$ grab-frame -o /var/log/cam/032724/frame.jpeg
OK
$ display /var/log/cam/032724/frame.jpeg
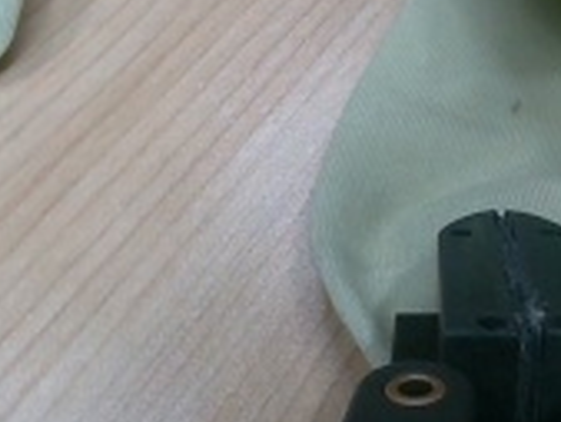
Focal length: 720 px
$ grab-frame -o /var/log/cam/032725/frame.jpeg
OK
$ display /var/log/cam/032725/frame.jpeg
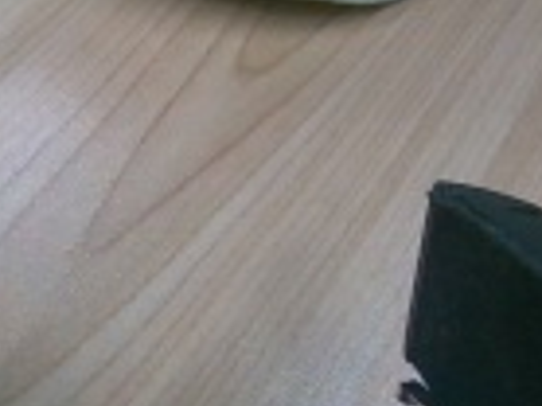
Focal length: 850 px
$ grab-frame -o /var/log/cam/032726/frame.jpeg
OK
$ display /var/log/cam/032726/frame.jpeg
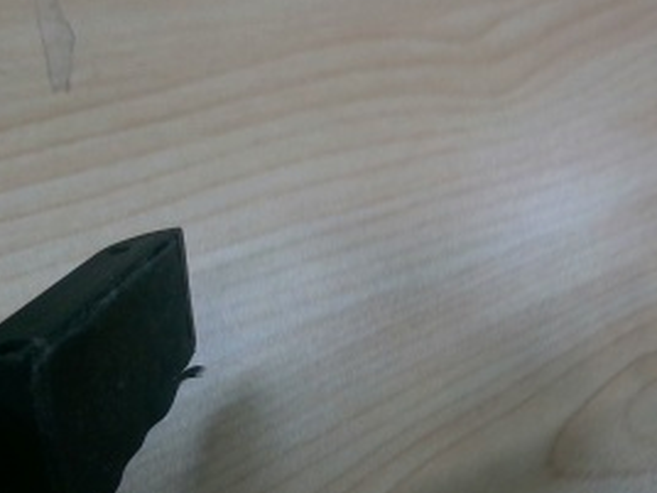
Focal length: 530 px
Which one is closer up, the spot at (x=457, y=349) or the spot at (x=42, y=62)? spot at (x=457, y=349)
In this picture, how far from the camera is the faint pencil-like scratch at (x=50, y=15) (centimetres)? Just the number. 17.7
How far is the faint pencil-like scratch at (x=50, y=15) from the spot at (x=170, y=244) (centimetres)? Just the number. 13.3
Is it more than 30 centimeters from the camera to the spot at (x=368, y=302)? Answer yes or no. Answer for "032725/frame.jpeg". no
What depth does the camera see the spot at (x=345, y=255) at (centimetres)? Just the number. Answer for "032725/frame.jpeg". 14.8
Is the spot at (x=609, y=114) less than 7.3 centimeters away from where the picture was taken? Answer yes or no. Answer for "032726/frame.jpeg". no
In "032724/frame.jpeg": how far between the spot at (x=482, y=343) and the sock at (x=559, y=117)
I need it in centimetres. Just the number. 5.6
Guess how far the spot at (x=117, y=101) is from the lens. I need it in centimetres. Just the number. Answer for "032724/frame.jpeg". 14.3
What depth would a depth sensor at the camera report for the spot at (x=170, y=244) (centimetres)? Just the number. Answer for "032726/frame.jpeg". 8.5
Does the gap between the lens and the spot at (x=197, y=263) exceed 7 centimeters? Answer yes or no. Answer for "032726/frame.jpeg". yes
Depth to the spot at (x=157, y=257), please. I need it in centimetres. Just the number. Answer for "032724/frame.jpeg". 12.4
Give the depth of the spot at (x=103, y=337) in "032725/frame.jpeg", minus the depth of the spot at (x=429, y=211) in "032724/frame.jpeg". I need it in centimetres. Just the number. 2.2
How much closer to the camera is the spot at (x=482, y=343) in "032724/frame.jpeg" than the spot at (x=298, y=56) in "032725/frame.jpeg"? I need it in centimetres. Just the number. 9.9
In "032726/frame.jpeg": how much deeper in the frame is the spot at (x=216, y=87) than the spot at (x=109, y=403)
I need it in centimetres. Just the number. 8.7
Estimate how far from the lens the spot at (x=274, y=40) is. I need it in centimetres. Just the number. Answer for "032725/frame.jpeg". 17.2
